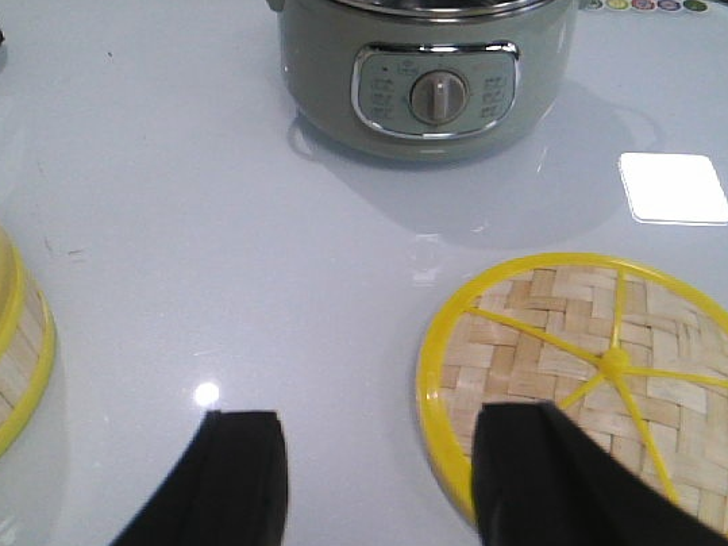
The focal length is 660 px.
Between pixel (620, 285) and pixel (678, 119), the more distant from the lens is pixel (678, 119).
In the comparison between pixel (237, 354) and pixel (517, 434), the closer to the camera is pixel (517, 434).
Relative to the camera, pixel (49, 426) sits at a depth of 0.405 m.
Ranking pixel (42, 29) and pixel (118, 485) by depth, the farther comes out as pixel (42, 29).
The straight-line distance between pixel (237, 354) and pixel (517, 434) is 0.355 m.
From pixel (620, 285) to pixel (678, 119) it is 0.244 m.
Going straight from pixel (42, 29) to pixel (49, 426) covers 0.470 m.
